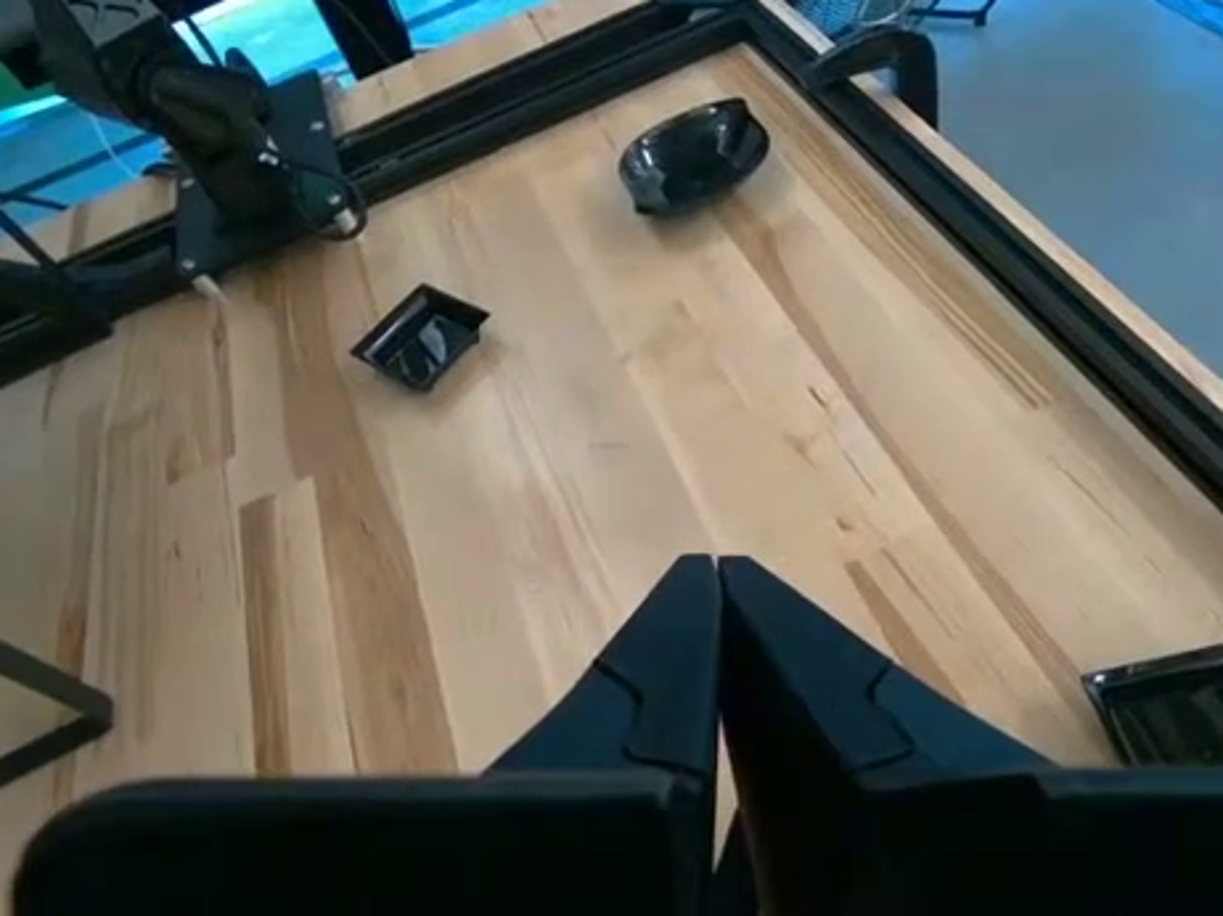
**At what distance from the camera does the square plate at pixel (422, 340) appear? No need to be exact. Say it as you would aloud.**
Fifty centimetres

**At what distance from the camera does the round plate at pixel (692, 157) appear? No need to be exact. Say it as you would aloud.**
Fifty-one centimetres

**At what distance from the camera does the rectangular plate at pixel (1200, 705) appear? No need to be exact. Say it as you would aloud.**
Twenty-nine centimetres

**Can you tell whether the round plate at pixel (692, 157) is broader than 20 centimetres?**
No

